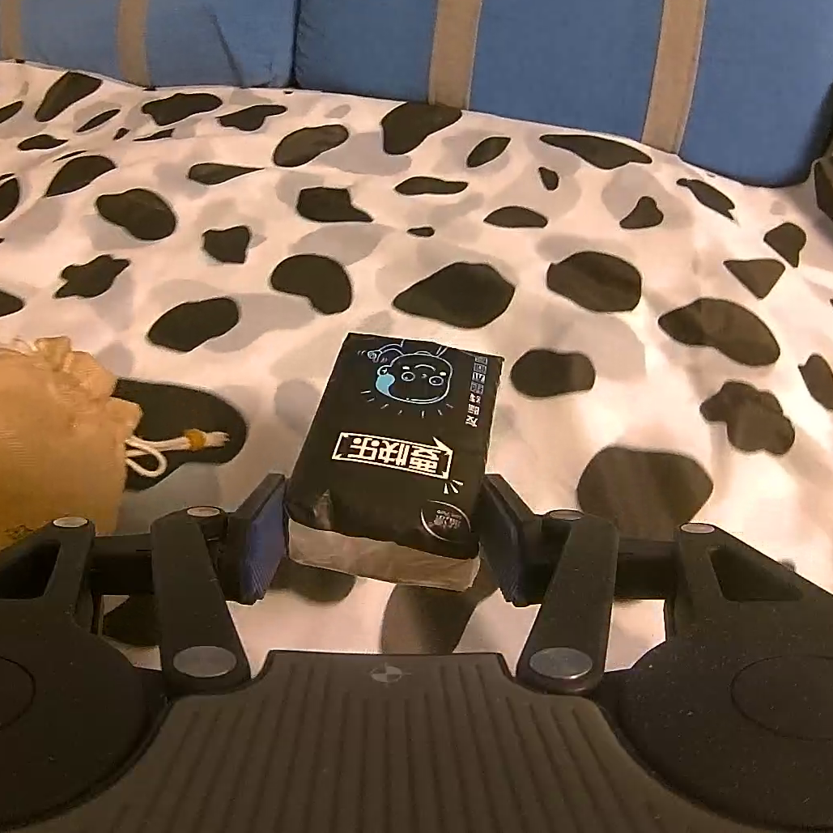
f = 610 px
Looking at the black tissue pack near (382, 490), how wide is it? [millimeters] 41 mm
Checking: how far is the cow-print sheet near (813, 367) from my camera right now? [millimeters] 353 mm
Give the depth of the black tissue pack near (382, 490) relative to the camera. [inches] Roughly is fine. 5 in
